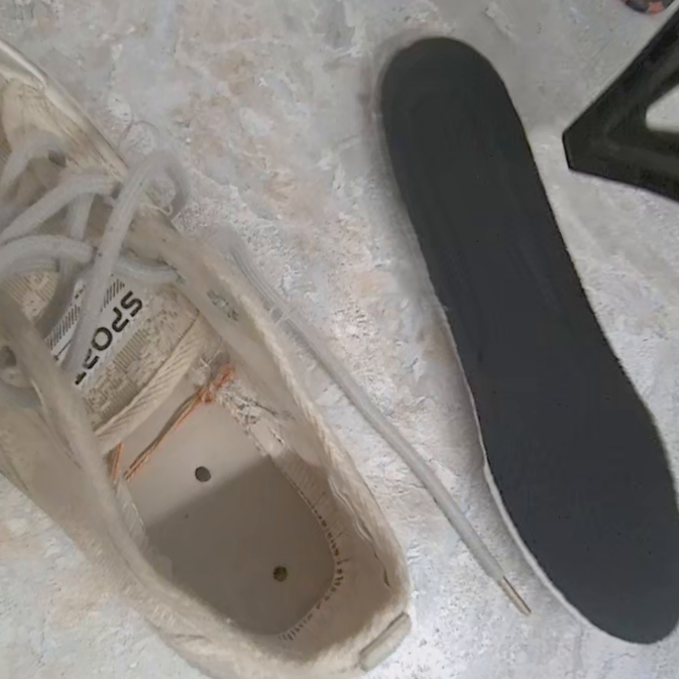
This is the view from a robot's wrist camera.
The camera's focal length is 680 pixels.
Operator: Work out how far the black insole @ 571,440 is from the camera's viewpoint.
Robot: 275 millimetres.
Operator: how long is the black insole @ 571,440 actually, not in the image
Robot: 246 millimetres.
